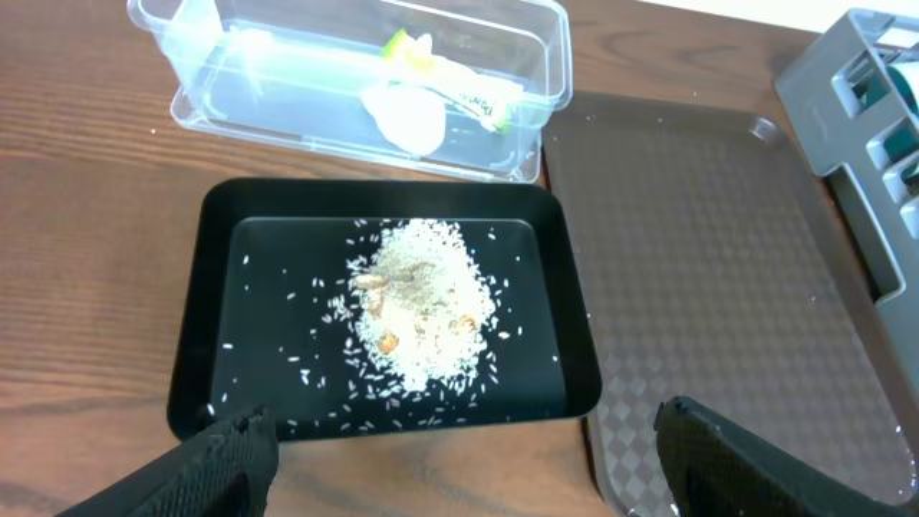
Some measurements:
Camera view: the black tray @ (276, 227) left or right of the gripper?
Left.
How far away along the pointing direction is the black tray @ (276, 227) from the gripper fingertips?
Approx. 27.2 centimeters.
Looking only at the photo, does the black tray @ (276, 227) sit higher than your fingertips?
Yes.
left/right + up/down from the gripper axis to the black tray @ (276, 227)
Left 14.8 centimeters; down 6.8 centimeters.
